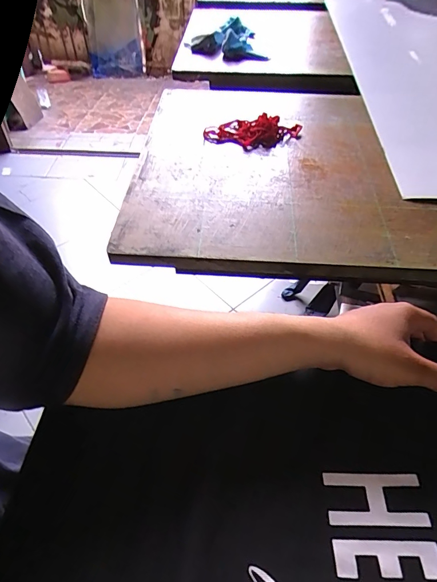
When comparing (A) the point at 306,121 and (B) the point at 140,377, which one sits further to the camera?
(A) the point at 306,121

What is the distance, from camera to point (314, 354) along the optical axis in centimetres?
26.5

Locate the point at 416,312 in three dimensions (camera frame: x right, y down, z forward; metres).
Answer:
(0.152, 0.016, 0.288)

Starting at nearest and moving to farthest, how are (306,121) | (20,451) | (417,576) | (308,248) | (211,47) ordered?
(417,576), (308,248), (20,451), (306,121), (211,47)

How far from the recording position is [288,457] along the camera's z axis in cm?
25.8

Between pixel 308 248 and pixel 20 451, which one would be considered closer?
pixel 308 248

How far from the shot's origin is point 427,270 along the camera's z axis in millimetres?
373

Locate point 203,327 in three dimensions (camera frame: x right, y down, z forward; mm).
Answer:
(-11, 25, 262)

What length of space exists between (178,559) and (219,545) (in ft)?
0.082

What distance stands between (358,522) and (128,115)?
2.700m

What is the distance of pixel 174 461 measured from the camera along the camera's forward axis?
9.84 inches

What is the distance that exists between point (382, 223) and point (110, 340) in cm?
32.4

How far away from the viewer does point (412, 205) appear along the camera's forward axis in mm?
435

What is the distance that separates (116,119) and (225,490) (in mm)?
2627

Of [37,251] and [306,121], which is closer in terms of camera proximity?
[37,251]

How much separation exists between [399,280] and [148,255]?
0.264 m

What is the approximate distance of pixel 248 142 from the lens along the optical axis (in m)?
0.525

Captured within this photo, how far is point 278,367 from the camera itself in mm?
269

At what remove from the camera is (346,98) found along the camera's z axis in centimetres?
60.7

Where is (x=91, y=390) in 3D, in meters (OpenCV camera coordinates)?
(-0.085, 0.067, 0.253)

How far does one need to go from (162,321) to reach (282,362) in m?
0.089

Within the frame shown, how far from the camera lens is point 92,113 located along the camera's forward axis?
2.523m

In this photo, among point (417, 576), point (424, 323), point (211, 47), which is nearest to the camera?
point (417, 576)
